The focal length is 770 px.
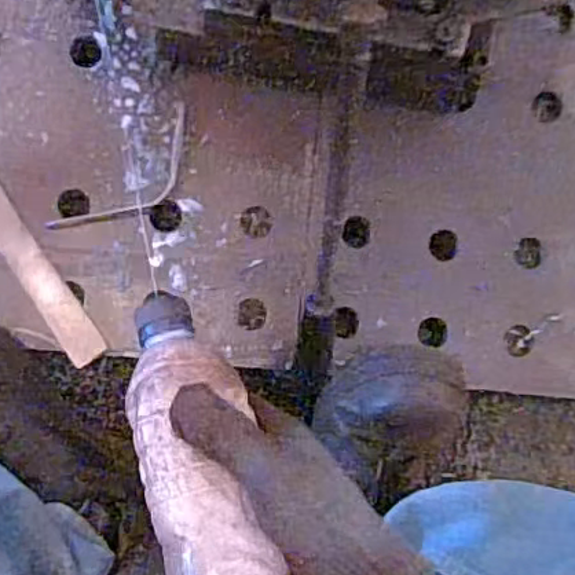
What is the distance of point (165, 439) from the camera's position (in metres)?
0.381

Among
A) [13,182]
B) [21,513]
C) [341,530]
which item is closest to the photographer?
[341,530]

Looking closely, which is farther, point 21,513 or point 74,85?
point 74,85

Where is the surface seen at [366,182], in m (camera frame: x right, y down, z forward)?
(0.063, -0.084, 0.645)

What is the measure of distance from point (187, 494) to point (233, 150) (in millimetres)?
334

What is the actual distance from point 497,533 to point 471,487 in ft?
0.140

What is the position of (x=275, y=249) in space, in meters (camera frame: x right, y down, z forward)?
(-0.010, -0.030, 0.633)

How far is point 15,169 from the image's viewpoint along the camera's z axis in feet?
1.990

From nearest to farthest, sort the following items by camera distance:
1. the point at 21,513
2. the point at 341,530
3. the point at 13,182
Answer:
the point at 341,530, the point at 21,513, the point at 13,182

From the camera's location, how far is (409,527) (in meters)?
0.546

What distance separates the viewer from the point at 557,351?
0.661 meters

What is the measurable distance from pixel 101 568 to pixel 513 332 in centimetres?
38.2

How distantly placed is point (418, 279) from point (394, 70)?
0.166 m

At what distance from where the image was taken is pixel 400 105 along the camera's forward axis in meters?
0.649

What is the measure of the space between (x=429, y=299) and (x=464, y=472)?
190 millimetres

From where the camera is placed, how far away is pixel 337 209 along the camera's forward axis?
25.31 inches

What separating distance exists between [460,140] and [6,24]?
0.372m

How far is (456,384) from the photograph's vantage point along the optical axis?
23.71 inches

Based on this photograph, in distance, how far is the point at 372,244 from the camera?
0.646 metres

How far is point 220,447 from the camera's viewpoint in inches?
14.82

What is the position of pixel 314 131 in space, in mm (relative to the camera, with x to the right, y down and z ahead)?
(21, -123, 639)

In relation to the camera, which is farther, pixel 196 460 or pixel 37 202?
pixel 37 202
